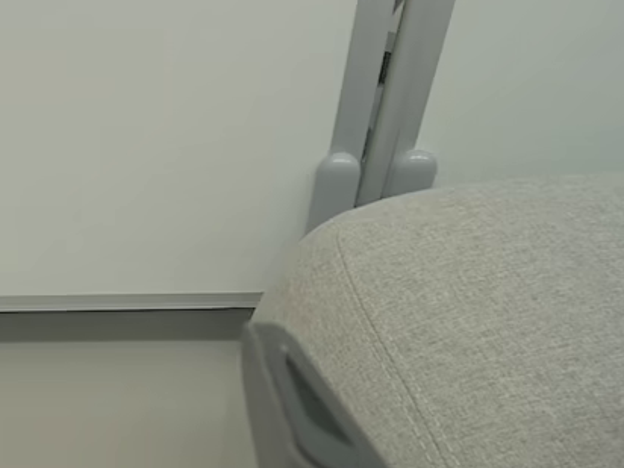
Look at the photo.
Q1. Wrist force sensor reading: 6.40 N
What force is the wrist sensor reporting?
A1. 6.40 N

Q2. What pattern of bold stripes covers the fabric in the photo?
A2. None; the fabric is plain, without bold stripes

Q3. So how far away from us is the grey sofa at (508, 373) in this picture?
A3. 13.4 inches

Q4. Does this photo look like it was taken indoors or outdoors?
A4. Indoors

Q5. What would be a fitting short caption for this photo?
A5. Upholstered fabric beside pale panels

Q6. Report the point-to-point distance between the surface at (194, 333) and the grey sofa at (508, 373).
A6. 21.3 inches

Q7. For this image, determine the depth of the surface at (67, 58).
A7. 24.4 inches

